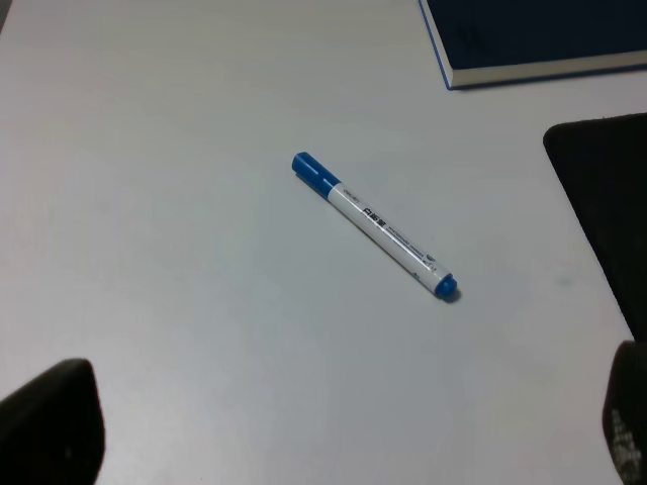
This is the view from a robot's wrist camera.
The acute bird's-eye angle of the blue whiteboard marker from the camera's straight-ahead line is 44°.
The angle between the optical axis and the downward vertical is 32°.
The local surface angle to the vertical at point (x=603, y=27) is 89°.
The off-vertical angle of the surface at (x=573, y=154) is 89°.
